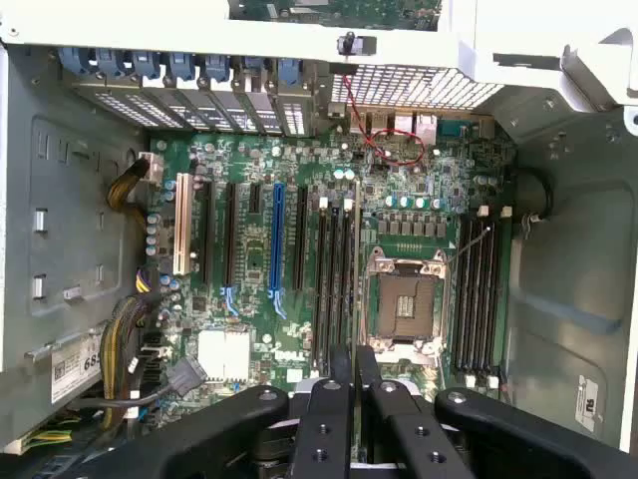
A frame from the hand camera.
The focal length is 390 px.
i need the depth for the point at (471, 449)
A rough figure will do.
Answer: 4 in
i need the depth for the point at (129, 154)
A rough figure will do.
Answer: 13 in
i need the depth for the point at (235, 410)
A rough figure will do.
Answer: 4 in
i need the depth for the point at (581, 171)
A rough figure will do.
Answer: 10 in
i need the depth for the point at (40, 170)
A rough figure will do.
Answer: 9 in
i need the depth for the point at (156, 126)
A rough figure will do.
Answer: 13 in
